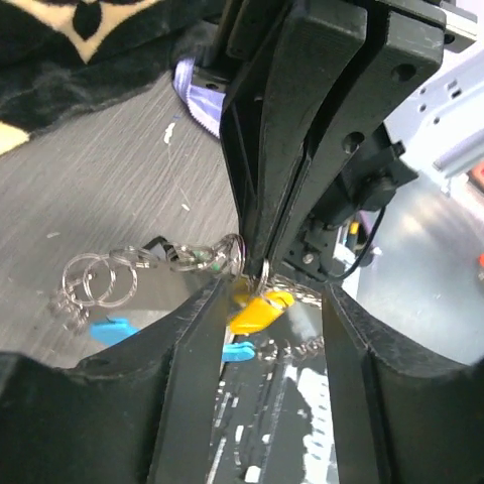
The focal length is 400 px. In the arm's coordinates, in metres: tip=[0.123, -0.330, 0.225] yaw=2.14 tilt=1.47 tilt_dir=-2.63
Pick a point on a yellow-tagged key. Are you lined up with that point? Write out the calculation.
Yellow-tagged key: at (263, 310)
Going straight down, the gripper lands at: (125, 390)
Error right in the image ≈ 0.021 m
Error up in the image ≈ 0.011 m
Image right, in the arm's axes = (cos(yaw), sin(yaw)) = (cos(2.14), sin(2.14)) = (-0.539, 0.842)
Image up, in the arm's axes = (-sin(yaw), cos(yaw)) = (-0.842, -0.539)
Move = error right × image right + error up × image up = 0.021 × (-0.539, 0.842) + 0.011 × (-0.842, -0.539) = (-0.021, 0.012) m
Target = tip + move = (0.123, -0.330) + (-0.021, 0.012) = (0.102, -0.318) m
Length of the move = √((-0.021)² + 0.012²) = 0.024 m
Lined up (within 0.02 m)? 0.024 ≥ 0.02, so no
